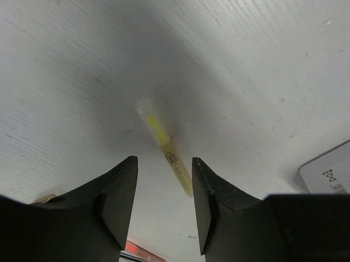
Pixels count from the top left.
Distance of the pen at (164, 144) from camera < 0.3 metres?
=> Yes.
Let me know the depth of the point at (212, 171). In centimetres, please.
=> 10.6 centimetres.
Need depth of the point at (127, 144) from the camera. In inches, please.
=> Around 7.2 inches.
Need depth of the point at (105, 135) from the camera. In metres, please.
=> Roughly 0.177 metres.
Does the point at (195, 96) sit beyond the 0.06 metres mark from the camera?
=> Yes.
